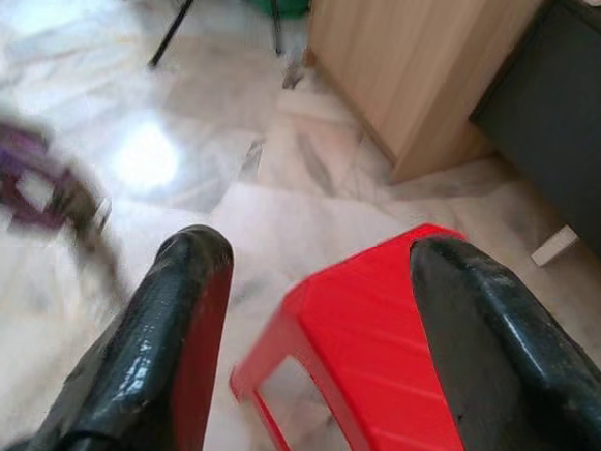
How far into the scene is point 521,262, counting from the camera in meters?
1.130
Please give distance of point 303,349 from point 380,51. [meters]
0.874
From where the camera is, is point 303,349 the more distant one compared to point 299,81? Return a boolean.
false
